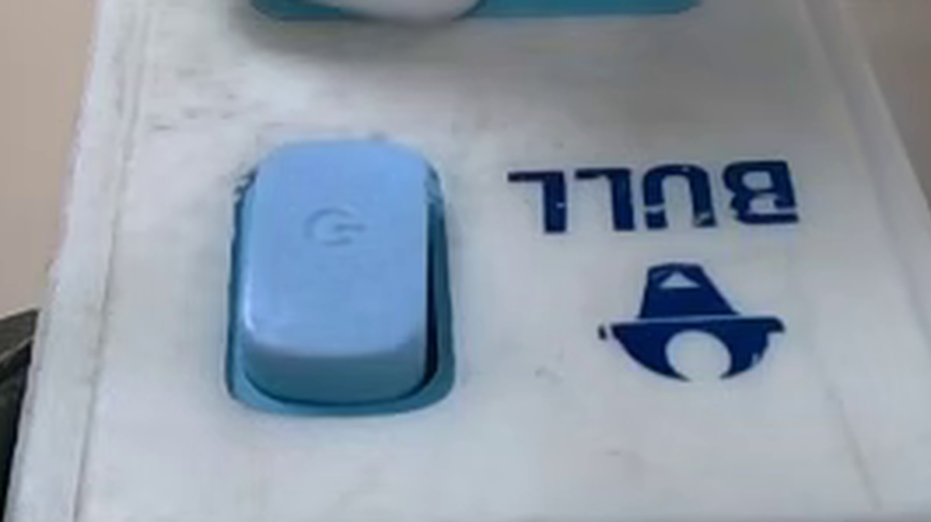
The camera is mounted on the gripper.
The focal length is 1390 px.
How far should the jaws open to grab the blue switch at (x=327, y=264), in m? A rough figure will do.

0.01 meters

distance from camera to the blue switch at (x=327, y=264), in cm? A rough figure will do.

8 centimeters

